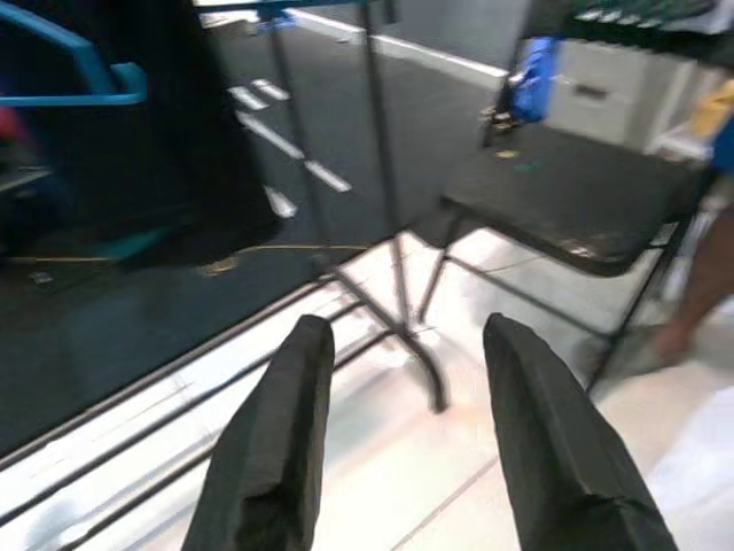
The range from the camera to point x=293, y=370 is 8.2 cm.
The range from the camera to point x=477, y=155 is 87.6 cm.
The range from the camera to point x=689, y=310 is 86.8 cm.
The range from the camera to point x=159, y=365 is 107.2 cm.
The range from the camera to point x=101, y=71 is 36.3 cm.
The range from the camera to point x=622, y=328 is 81.2 cm.
